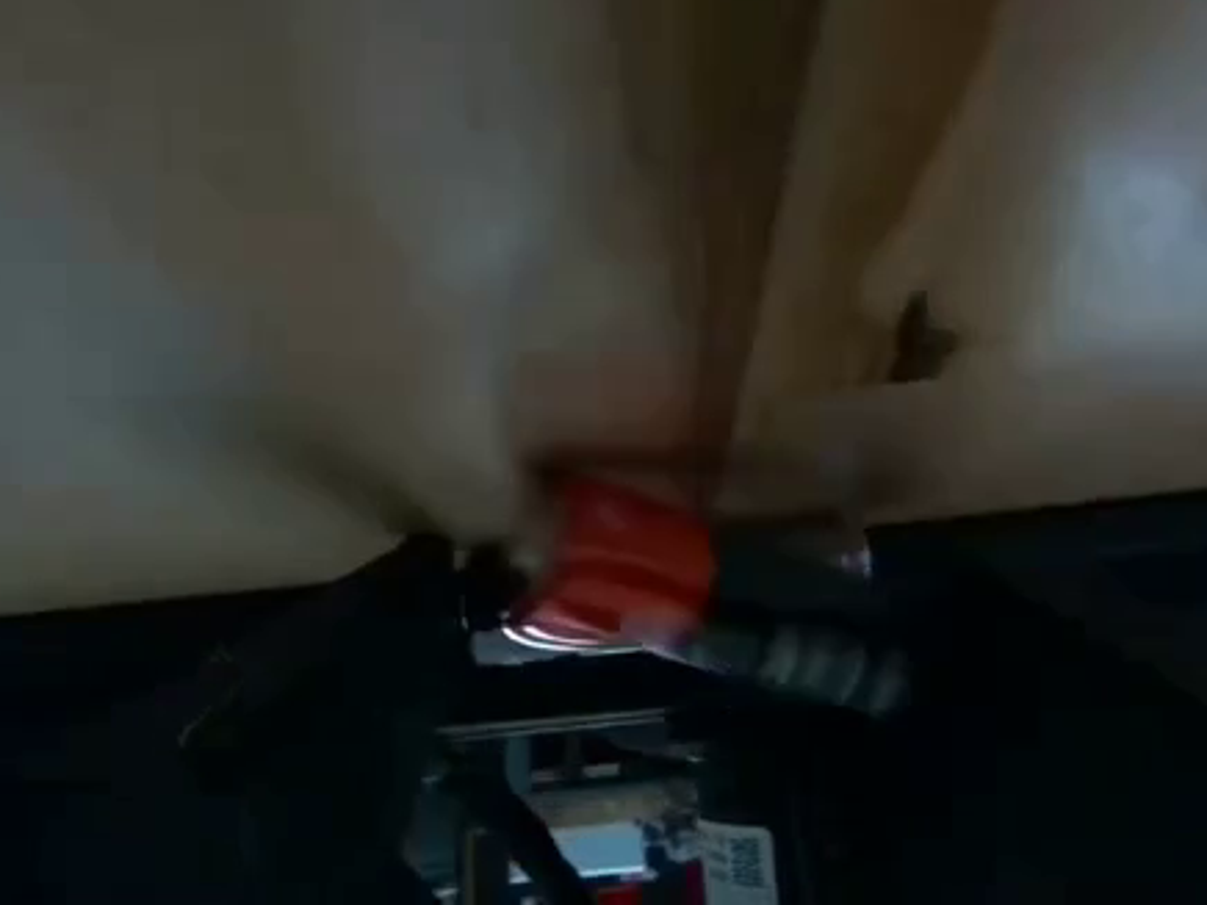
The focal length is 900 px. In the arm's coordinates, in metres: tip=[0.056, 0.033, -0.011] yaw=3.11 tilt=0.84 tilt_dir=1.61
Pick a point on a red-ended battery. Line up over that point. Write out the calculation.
Red-ended battery: at (613, 568)
Going straight down, the gripper lands at: (689, 537)
Offset right in the picture ≈ -0.011 m
Offset up in the picture ≈ 0.022 m (as if seen from straight overhead; perspective puts the point's pixel below the landing spot)
Picture right, in the arm's axes = (cos(yaw), sin(yaw)) = (cos(3.11), sin(3.11)) = (-1.000, 0.032)
Picture up, in the arm's axes = (-sin(yaw), cos(yaw)) = (-0.032, -1.000)
Move = offset right · picture right + offset up · picture up = -0.011 · (-1.000, 0.032) + 0.022 · (-0.032, -1.000) = (0.010, -0.022) m
Target = tip + move = (0.056, 0.033) + (0.010, -0.022) = (0.066, 0.011) m
Distance to move = √(0.010² + (-0.022)²) = 0.024 m
Lined up before the move (within 0.02 m)? 0.024 ≥ 0.02, so no
